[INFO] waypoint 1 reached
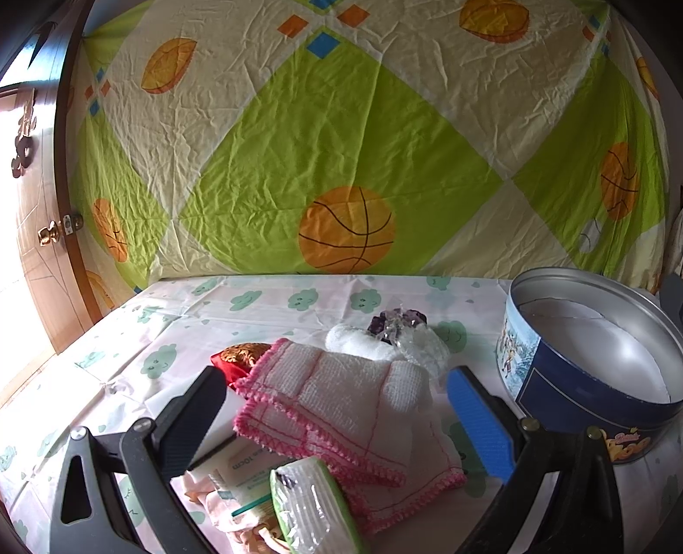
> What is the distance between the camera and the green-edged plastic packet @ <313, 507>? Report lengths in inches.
2.8 in
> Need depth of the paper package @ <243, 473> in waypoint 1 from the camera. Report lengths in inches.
4.1 in
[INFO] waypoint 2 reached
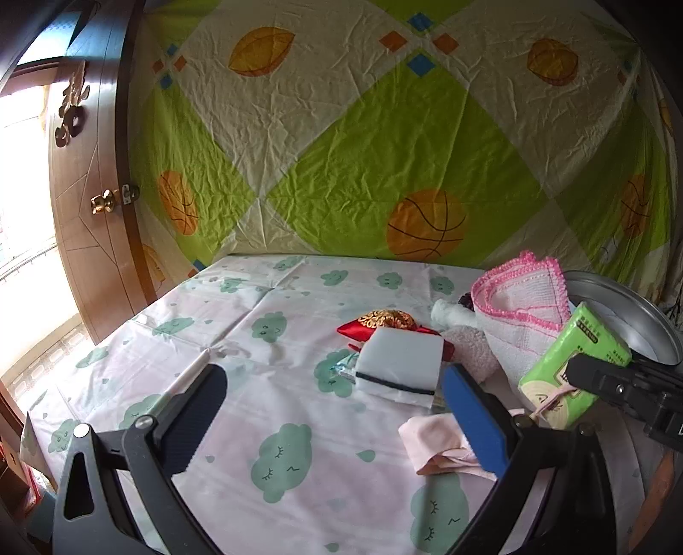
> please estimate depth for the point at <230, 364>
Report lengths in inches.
10.3 in
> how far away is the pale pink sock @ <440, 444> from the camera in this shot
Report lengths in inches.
5.9 in
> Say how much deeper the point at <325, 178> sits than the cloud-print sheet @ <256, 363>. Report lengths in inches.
6.5 in
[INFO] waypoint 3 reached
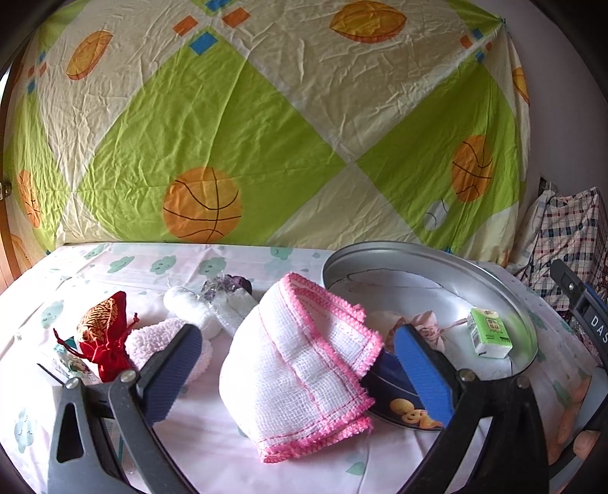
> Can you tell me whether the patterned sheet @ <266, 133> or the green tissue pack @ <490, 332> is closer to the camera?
the green tissue pack
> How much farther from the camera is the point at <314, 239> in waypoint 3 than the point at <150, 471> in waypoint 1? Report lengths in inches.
15.8 in
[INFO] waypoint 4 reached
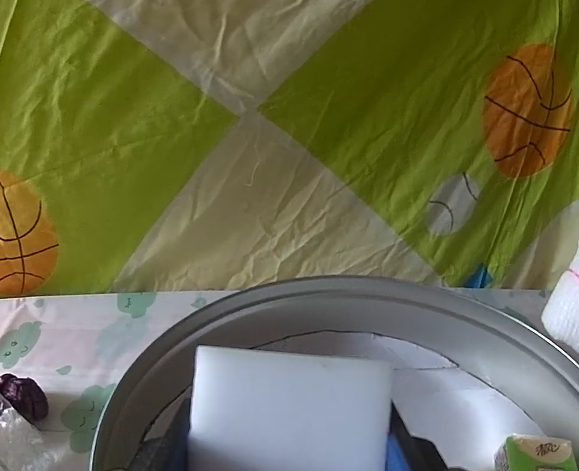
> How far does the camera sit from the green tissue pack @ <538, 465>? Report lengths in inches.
5.2 in
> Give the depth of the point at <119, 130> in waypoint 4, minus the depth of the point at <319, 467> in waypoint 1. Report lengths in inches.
7.0 in
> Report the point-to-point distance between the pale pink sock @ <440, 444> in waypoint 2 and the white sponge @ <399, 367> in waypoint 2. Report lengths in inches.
2.6 in
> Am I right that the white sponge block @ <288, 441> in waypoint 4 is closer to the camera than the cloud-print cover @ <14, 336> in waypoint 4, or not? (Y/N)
Y
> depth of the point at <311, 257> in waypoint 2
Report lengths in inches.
21.0 in
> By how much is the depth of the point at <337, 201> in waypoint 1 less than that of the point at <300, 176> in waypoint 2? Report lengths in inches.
2.6 in
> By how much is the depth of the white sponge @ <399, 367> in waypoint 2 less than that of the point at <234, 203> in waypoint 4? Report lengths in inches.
6.5 in
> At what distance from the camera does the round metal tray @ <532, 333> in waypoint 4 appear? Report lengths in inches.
7.9 in
